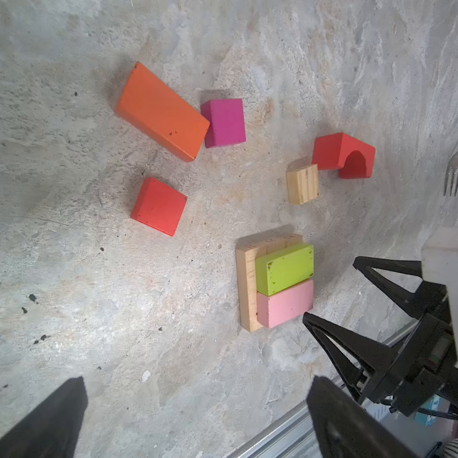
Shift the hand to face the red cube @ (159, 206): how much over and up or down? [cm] Shift it 2.4cm to the left and 3.0cm up.
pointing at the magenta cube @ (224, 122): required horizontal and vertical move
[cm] That's 2.3cm to the right and 7.8cm up.
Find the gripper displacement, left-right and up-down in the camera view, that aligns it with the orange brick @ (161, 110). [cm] Slide 2.1cm to the left and 8.6cm up.
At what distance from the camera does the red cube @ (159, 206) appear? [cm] Estimated at 17.7cm.
